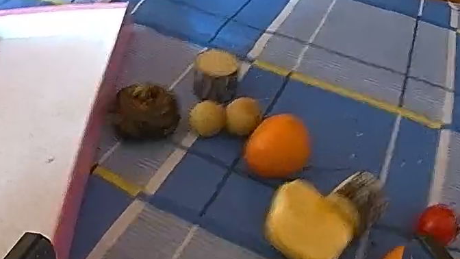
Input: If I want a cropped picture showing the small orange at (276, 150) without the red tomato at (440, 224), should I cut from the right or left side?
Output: right
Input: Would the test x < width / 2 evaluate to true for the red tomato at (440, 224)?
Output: no
